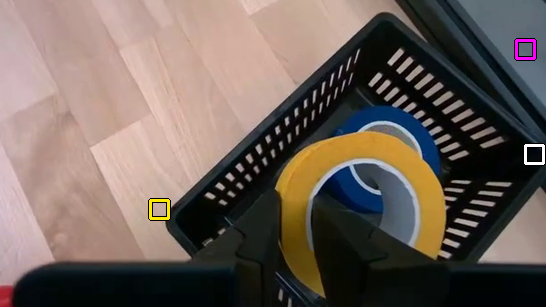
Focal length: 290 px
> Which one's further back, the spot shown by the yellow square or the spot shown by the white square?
The spot shown by the yellow square.
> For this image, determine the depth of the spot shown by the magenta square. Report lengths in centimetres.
It's roughly 19.8 cm from the lens.
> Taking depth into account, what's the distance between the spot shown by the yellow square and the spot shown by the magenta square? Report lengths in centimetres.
I'd say 26.6 cm.
